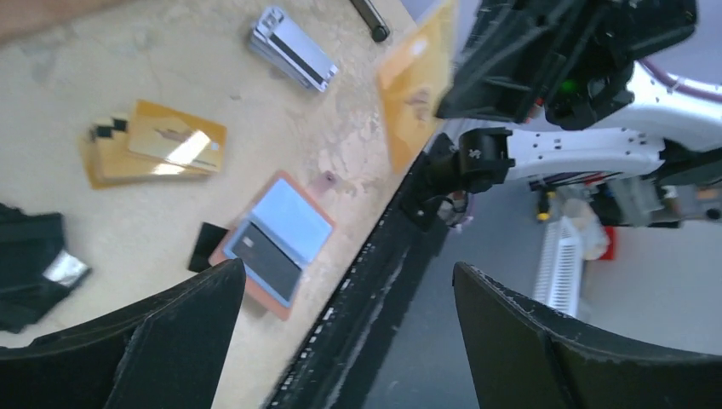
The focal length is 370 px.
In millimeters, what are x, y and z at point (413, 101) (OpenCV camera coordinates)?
(23, -53, 184)

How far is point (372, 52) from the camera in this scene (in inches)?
24.45

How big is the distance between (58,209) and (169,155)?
3.96 inches

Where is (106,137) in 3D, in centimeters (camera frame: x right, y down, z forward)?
(-23.6, -6.3, 32.8)

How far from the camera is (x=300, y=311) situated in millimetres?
445

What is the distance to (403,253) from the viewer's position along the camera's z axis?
1.851 feet

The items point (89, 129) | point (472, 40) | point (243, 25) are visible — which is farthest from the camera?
point (243, 25)

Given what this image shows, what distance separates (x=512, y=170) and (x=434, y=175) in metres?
0.13

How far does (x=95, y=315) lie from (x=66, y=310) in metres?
0.02

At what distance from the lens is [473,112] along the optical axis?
0.760 feet

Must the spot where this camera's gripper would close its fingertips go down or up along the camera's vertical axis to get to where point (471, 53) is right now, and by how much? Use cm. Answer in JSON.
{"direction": "up", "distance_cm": 11.5}

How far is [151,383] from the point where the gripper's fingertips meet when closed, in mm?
80

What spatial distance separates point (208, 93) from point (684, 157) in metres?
0.58

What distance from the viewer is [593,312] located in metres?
2.61

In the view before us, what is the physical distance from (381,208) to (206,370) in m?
0.46

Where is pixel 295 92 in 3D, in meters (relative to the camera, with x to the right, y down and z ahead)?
(-0.098, -0.159, 0.504)

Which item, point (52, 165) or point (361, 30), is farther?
point (361, 30)

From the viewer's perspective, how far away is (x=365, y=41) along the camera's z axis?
61.6 cm

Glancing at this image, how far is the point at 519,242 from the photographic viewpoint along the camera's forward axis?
2.591ft

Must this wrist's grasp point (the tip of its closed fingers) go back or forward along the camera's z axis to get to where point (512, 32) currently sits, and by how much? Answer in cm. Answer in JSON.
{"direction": "forward", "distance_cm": 6.7}

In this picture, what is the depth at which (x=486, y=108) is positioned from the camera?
243mm

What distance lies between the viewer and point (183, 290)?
0.10 metres

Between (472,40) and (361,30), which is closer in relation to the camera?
(472,40)

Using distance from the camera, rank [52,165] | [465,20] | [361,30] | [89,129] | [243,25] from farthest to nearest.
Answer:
[465,20] > [361,30] > [243,25] > [89,129] > [52,165]

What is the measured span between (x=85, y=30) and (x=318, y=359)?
0.43 m

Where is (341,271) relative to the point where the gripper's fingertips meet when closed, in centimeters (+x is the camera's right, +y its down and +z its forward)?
(-2.6, 6.2, 34.6)
